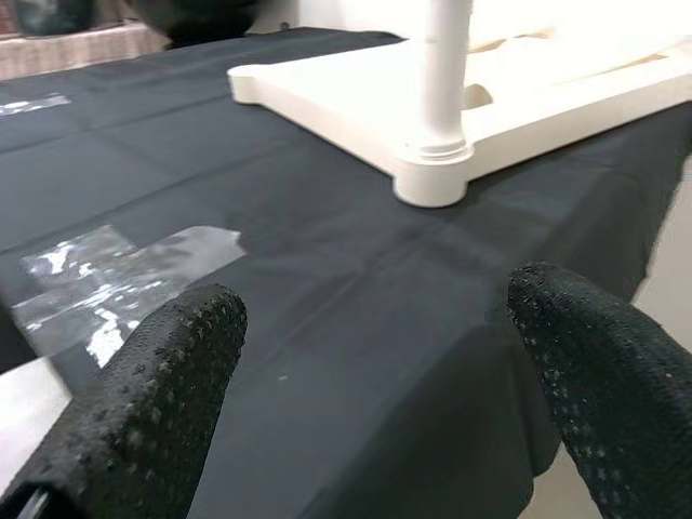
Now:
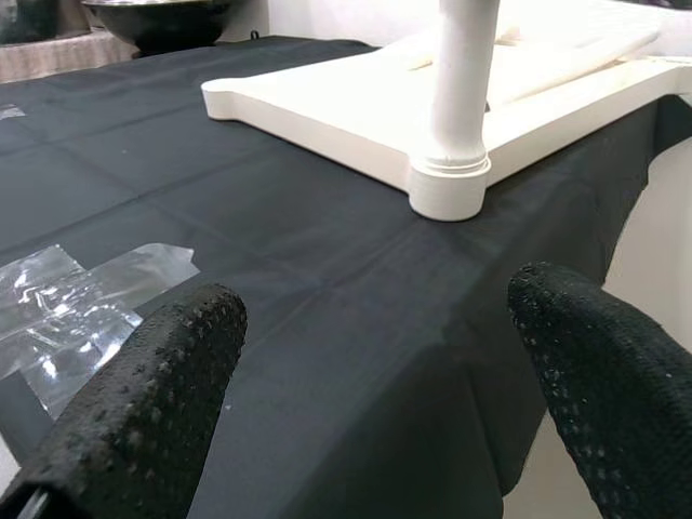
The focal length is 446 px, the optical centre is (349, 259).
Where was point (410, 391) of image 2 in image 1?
[455, 371]
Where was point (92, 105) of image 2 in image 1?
[131, 94]
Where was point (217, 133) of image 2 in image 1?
[251, 123]
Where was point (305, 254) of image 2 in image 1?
[346, 239]
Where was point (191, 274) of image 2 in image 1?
[238, 255]
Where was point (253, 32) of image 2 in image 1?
[283, 24]
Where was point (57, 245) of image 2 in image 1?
[109, 225]
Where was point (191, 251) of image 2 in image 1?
[237, 233]
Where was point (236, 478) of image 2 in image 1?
[293, 444]
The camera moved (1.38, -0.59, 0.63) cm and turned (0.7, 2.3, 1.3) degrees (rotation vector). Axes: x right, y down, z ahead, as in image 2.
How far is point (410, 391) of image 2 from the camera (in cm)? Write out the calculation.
Match in image 1: (455, 371)
Lens distortion: small
With the camera's turn undone = (455, 371) rotated by (-0.7, -2.3, -1.3) degrees = (439, 374)
Parallax in x = 439 - 410 = 29 px
Pixels from centre = 439 - 349 = 90 px
Depth = (focal length * move right - pixels from centre * move ahead) / parallax = (446 * 1.38 - 90 * 0.63) / 29 = (615.48 - 56.7) / 29 = 558.78 / 29 = 19.3 cm
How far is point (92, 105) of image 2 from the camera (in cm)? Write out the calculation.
Match in image 1: (131, 94)
Lens distortion: small
With the camera's turn undone = (131, 94) rotated by (-0.7, -2.3, -1.3) degrees = (106, 102)
Parallax in x = 106 - 92 = 14 px
Pixels from centre = 106 - 349 = -243 px
Depth = (focal length * move right - pixels from centre * move ahead) / parallax = (446 * 1.38 - (-243) * 0.63) / 14 = (615.48 - (-153.09)) / 14 = 768.57 / 14 = 54.9 cm
